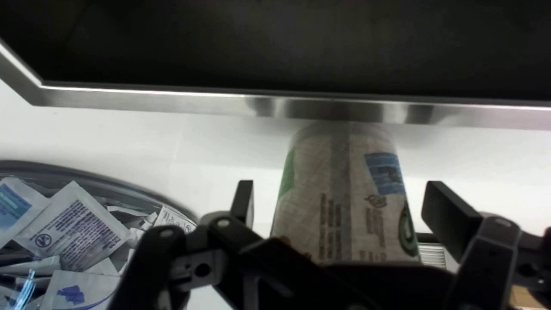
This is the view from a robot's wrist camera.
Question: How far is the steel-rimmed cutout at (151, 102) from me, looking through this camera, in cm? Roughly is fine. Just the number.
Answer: 15

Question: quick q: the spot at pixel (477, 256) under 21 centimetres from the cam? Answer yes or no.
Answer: Yes.

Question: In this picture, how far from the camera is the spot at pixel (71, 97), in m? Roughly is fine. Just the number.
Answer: 0.15

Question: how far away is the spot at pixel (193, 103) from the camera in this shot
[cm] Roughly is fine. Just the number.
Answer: 15

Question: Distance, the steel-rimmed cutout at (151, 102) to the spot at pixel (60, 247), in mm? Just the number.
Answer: 145

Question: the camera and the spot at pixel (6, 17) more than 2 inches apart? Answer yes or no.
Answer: Yes.

